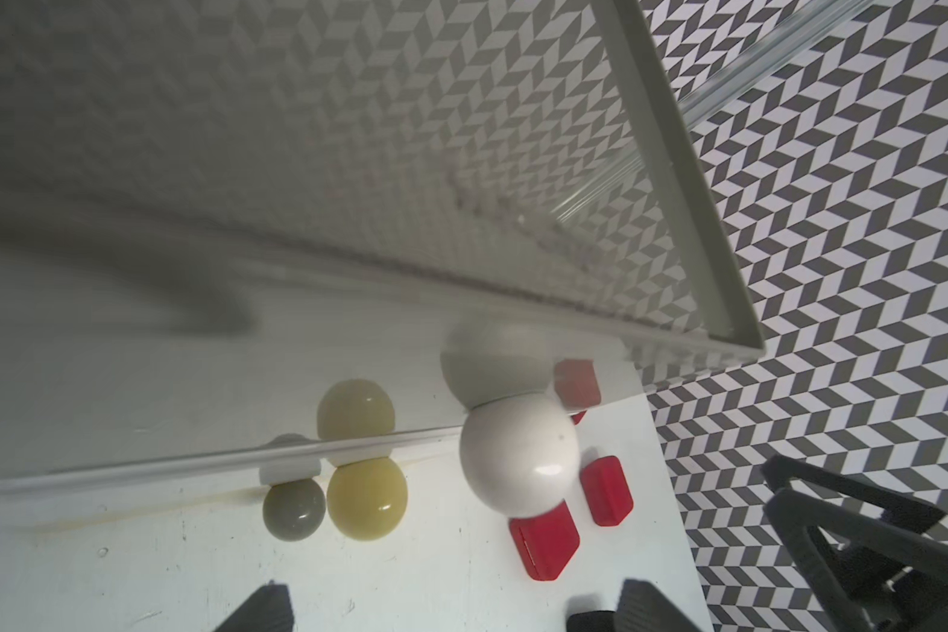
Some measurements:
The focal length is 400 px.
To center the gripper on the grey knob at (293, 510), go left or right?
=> left
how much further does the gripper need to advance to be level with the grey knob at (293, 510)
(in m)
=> 0.083 metres
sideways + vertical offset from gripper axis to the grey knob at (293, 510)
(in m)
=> 0.068 metres to the left, 0.061 metres down
